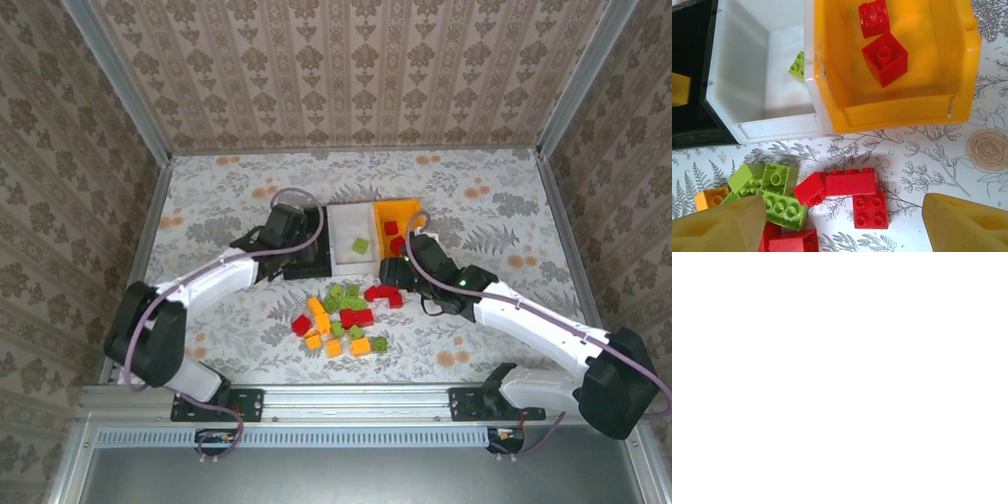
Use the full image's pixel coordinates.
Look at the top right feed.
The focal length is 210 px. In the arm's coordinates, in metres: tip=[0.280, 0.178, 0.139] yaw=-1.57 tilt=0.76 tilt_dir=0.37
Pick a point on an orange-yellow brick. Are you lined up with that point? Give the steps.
Orange-yellow brick: at (711, 198)
Where the gripper would land, going straight down: (881, 191)
Error right in the picture ≈ -0.202 m
Error up in the picture ≈ -0.009 m
Picture right, in the arm's axes = (cos(yaw), sin(yaw)) = (cos(-1.57), sin(-1.57)) = (0.001, -1.000)
Picture up, in the arm's axes = (-sin(yaw), cos(yaw)) = (1.000, 0.001)
Move = error right × picture right + error up × picture up = -0.202 × (0.001, -1.000) + (-0.009) × (1.000, 0.001) = (-0.009, 0.202) m
New position = tip + move = (0.280, 0.178) + (-0.009, 0.202) = (0.271, 0.380) m
Distance to move = √((-0.009)² + 0.202²) = 0.202 m
Lined up (within 0.02 m)? 0.202 ≥ 0.02, so no
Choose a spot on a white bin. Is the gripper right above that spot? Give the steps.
White bin: at (756, 89)
Where the gripper would land, going straight down: (881, 191)
Error right in the picture ≈ -0.152 m
Error up in the picture ≈ 0.126 m
Picture right, in the arm's axes = (cos(yaw), sin(yaw)) = (cos(-1.57), sin(-1.57)) = (0.001, -1.000)
Picture up, in the arm's axes = (-sin(yaw), cos(yaw)) = (1.000, 0.001)
Move = error right × picture right + error up × picture up = -0.152 × (0.001, -1.000) + 0.126 × (1.000, 0.001) = (0.126, 0.152) m
New position = tip + move = (0.280, 0.178) + (0.126, 0.152) = (0.406, 0.330) m
Distance to move = √(0.126² + 0.152²) = 0.197 m
Lined up (within 0.02 m)? 0.197 ≥ 0.02, so no
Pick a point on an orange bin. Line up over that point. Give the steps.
Orange bin: at (897, 113)
Where the gripper would land, going straight down: (881, 191)
Error right in the picture ≈ 0.023 m
Error up in the picture ≈ 0.067 m
Picture right, in the arm's axes = (cos(yaw), sin(yaw)) = (cos(-1.57), sin(-1.57)) = (0.001, -1.000)
Picture up, in the arm's axes = (-sin(yaw), cos(yaw)) = (1.000, 0.001)
Move = error right × picture right + error up × picture up = 0.023 × (0.001, -1.000) + 0.067 × (1.000, 0.001) = (0.067, -0.023) m
New position = tip + move = (0.280, 0.178) + (0.067, -0.023) = (0.347, 0.155) m
Distance to move = √(0.067² + (-0.023)²) = 0.071 m
Lined up already (within 0.02 m)? 0.071 ≥ 0.02, so no
